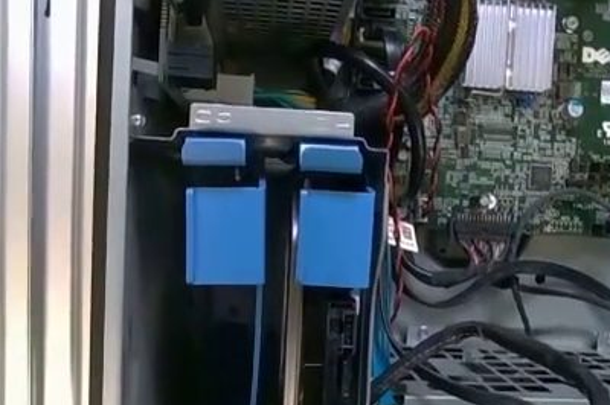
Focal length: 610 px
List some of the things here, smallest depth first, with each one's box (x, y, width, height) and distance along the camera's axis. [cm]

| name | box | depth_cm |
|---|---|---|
| black cable | [316, 41, 109, 160] | 22.3 |
| black cable | [403, 254, 76, 35] | 30.1 |

